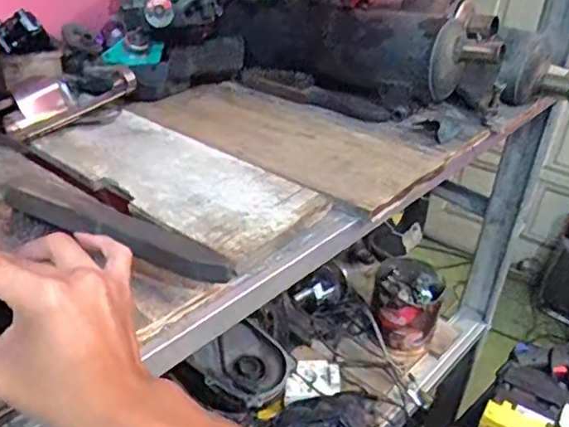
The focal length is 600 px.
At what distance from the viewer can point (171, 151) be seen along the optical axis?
731 mm

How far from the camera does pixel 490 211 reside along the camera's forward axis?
1281 millimetres

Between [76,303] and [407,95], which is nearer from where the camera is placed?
[76,303]

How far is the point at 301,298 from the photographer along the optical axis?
121.3cm

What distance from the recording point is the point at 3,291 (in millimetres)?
322

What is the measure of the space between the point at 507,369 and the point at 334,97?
0.642 meters

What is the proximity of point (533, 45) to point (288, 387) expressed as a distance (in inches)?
27.79

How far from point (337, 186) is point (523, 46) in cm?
42.4

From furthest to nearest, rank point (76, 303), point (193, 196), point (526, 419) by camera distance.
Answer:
point (526, 419) → point (193, 196) → point (76, 303)

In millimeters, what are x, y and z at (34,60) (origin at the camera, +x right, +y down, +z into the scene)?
(-355, -216, 850)

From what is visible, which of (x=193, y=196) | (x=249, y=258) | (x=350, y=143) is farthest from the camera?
(x=350, y=143)

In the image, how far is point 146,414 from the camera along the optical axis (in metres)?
0.326

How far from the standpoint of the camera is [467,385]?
150.1 centimetres

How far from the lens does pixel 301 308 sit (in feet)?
3.976

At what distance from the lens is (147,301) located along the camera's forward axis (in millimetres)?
504

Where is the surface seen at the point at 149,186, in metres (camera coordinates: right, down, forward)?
(-0.151, -0.030, 0.666)

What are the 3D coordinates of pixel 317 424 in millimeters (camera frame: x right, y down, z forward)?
(52, 333, 935)

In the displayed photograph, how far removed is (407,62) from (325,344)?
0.632 meters

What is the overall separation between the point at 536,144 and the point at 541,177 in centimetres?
90.4

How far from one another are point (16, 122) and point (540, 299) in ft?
6.003

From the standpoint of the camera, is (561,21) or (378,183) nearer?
(378,183)

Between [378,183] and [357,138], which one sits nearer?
[378,183]

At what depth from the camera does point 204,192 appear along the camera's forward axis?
2.150 ft
